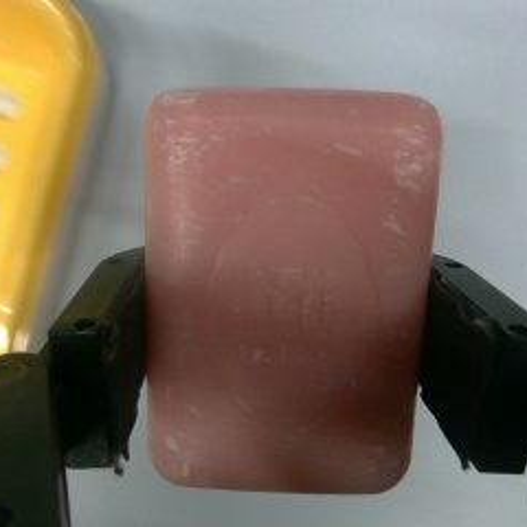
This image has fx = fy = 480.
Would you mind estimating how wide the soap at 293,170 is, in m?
0.044m
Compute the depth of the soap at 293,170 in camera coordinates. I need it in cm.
7.2cm
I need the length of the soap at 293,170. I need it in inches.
2.6in
